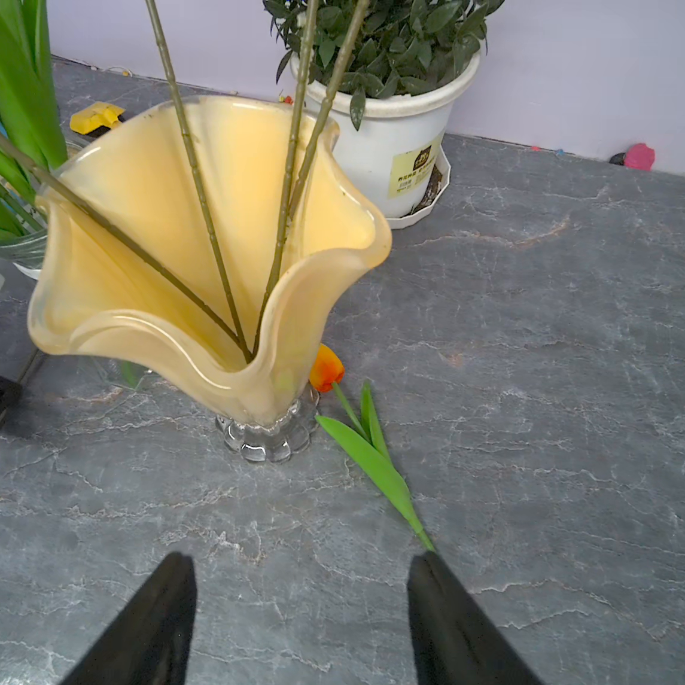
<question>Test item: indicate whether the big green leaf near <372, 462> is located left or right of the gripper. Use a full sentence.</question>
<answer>In the photo, the big green leaf near <372, 462> is found to the right of the gripper.</answer>
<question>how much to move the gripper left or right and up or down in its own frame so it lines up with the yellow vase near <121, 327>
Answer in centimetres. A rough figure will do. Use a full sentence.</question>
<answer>To center the yellow vase near <121, 327> on the tool axis, the gripper moves 6 centimetres to the left and 3 centimetres up.</answer>
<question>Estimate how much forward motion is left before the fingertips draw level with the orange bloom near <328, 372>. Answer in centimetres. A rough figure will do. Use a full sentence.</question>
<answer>Depth-wise, along the approach, the orange bloom near <328, 372> lies in front of the fingers by 24 centimetres.</answer>
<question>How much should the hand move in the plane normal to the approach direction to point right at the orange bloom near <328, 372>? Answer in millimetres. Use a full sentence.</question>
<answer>The alignment correction needed for the orange bloom near <328, 372> in the gripper's own frame is 24 millimetres to the right and 83 millimetres down.</answer>
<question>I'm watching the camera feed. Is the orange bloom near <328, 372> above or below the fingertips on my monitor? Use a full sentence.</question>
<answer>In the photo, the orange bloom near <328, 372> is above the fingertips.</answer>
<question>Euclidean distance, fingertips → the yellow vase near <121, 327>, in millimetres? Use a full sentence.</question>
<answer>Measured at the fingertips, my distance to the yellow vase near <121, 327> is 93 millimetres.</answer>
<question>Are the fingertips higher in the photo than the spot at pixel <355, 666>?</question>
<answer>Yes.</answer>
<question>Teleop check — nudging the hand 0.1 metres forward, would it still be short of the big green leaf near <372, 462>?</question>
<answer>yes</answer>
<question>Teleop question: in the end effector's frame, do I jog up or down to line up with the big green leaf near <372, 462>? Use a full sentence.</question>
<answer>For pointing at the big green leaf near <372, 462>, the required vertical shift in the gripper's own frame is down.</answer>
